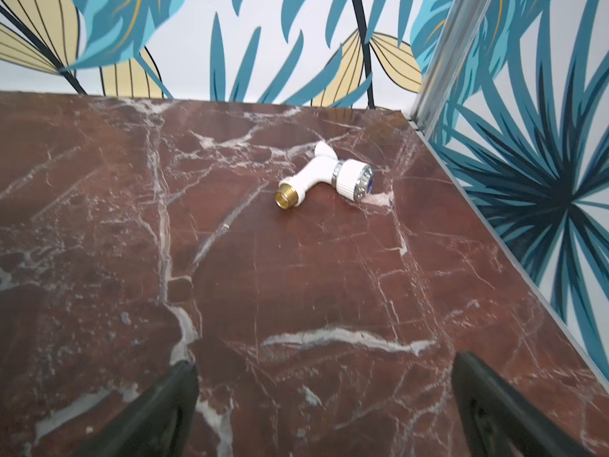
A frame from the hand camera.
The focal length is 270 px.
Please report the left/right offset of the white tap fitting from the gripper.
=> right: 2.0 cm
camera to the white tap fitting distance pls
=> 27.7 cm
